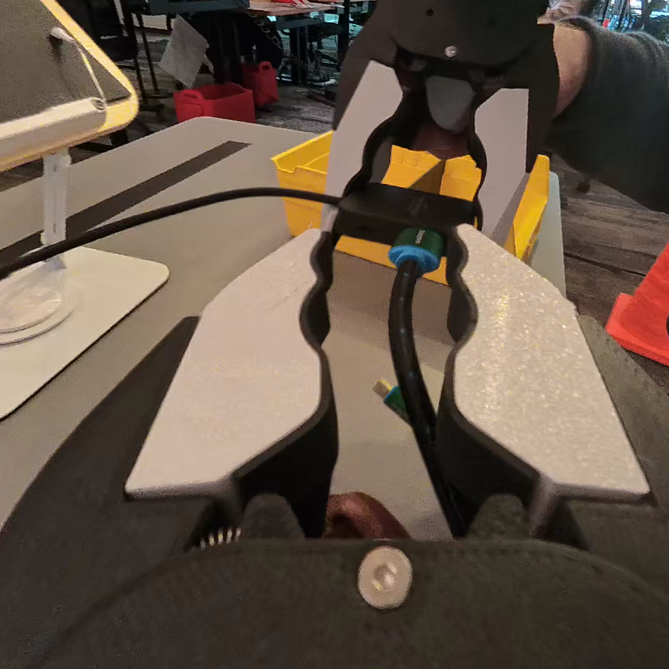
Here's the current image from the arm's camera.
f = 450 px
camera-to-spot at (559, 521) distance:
6.2 centimeters
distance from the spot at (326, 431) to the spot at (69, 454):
3.8 centimeters
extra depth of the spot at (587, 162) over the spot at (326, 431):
21.9 centimeters
